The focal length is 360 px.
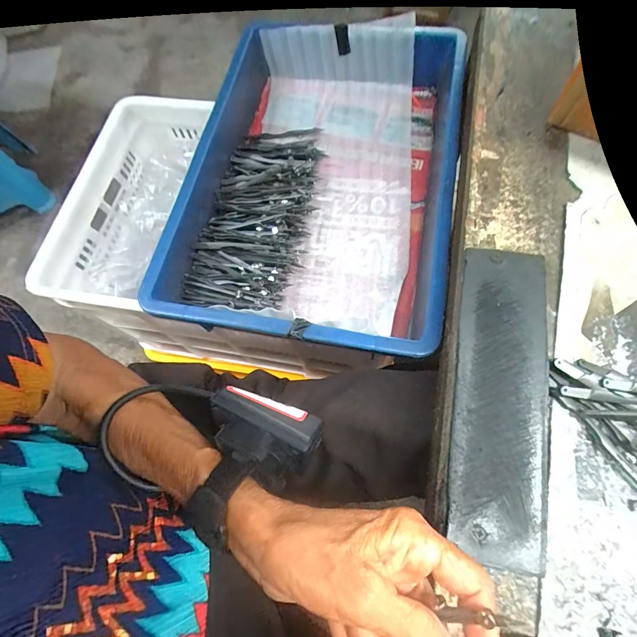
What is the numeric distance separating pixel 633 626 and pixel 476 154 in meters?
0.348

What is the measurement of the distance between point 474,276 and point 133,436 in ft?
0.865

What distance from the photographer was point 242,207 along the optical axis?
422mm

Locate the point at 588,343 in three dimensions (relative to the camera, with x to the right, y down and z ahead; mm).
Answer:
(197, 18, 262)

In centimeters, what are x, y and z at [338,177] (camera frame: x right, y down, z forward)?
(2.6, -18.1, 46.2)

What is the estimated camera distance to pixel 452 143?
384 mm

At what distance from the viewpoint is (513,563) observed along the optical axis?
21.1 centimetres

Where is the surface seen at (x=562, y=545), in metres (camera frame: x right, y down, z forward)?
(0.150, 0.140, 0.221)

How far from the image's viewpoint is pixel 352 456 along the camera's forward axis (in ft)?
0.981

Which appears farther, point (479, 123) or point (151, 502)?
point (479, 123)

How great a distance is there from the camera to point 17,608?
0.531 ft

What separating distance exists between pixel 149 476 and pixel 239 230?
26.8 cm

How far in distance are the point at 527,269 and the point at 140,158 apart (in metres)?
0.572

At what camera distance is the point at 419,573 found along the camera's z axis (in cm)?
17.4

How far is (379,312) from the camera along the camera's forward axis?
1.292 ft

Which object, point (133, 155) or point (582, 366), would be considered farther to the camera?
point (133, 155)

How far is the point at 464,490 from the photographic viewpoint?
226mm

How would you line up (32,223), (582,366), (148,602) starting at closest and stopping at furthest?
(148,602) < (582,366) < (32,223)

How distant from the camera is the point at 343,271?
1.367ft

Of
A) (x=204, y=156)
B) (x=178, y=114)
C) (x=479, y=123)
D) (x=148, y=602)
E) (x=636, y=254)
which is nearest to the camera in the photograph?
(x=148, y=602)

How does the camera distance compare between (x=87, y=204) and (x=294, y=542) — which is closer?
(x=294, y=542)

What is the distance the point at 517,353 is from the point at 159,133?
57.3cm

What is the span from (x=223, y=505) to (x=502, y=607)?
0.177 m
